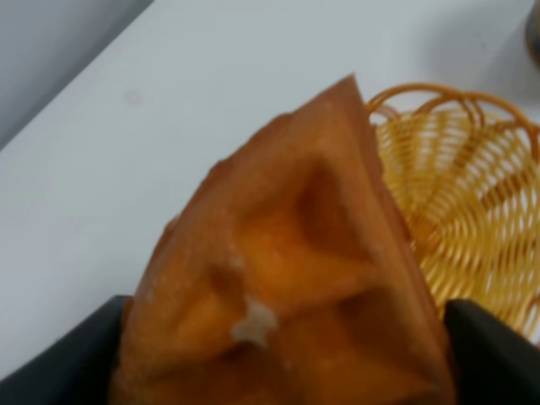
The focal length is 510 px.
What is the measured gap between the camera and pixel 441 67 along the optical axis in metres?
0.278

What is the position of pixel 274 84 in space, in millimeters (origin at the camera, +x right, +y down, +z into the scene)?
(0, -68, 288)

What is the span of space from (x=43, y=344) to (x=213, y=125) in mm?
144

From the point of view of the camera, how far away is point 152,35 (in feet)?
1.011

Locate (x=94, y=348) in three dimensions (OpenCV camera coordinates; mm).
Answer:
(-30, 24, 87)

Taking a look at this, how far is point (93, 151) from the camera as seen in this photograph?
29.0cm

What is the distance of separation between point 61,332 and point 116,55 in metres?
0.161

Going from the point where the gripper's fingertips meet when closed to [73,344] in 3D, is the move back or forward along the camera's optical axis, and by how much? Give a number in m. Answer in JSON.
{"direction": "back", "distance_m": 0.039}

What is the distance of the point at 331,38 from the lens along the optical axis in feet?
0.959

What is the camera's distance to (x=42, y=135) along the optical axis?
11.71 inches

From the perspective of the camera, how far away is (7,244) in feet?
0.921

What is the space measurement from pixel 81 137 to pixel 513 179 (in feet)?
0.744

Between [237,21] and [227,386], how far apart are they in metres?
0.264

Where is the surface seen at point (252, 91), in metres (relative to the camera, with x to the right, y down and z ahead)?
(-0.012, -0.064, 0.289)

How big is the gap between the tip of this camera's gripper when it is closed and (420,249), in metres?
0.139

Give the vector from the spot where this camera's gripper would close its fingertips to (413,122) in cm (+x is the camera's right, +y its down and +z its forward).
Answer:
(6.0, -6.8, 11.3)

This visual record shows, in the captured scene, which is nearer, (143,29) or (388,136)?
(388,136)

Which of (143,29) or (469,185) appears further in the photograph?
(143,29)

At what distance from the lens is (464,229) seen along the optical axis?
238mm

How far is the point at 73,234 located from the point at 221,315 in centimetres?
22.6

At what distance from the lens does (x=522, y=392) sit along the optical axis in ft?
0.245

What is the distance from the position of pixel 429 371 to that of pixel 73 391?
2.33 inches

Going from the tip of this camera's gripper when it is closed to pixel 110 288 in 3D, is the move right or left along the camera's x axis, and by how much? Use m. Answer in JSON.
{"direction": "left", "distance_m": 0.088}

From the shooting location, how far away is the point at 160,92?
11.65 inches
